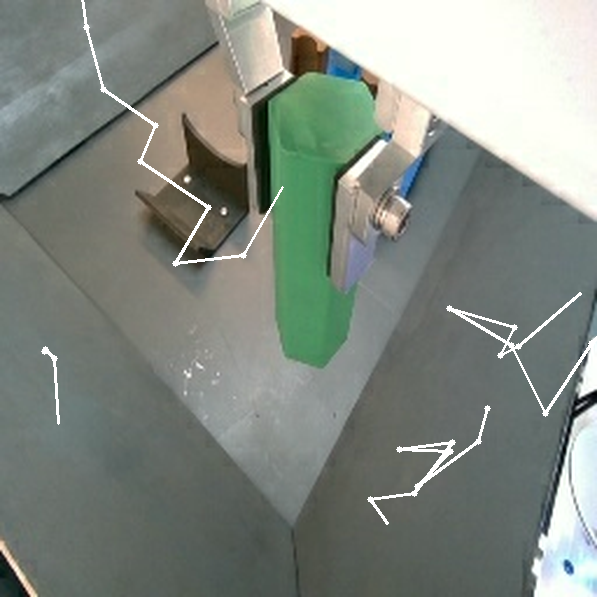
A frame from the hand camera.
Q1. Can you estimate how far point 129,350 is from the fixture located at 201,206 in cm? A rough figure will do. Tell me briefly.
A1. Looks like 19 centimetres.

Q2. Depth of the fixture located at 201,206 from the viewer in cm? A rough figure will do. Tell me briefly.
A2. Around 54 centimetres.

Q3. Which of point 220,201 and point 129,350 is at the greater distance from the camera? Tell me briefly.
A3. It's point 220,201.

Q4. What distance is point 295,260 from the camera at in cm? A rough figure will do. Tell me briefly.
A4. 14 centimetres or so.

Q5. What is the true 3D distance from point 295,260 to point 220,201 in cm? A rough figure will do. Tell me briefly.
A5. I get 43 centimetres.

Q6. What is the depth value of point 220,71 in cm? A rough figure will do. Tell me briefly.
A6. 68 centimetres, roughly.

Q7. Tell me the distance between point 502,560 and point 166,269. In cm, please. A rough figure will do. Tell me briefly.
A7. I get 44 centimetres.

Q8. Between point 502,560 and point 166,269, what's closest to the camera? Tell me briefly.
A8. Should be point 502,560.

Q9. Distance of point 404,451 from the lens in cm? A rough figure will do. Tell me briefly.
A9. Depth: 35 centimetres.

